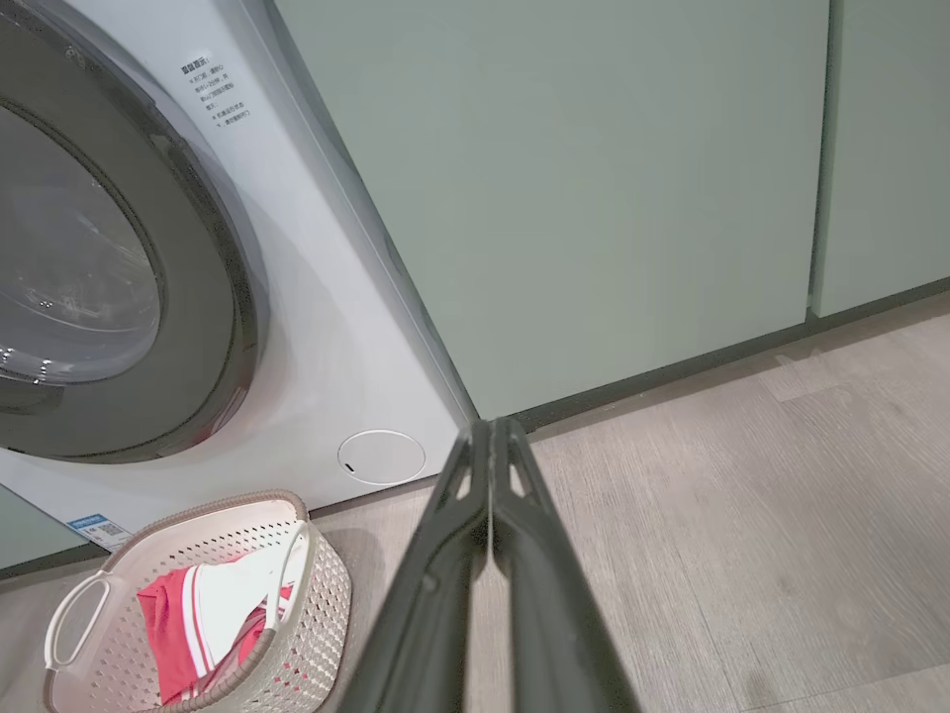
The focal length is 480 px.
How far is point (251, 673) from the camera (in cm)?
43.2
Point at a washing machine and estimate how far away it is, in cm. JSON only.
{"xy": [142, 325], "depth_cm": 52.2}
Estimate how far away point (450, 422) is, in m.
0.64
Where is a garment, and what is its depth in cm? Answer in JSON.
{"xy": [204, 602], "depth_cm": 56.4}
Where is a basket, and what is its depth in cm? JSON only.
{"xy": [103, 681], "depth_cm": 54.2}
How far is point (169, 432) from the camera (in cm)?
54.3
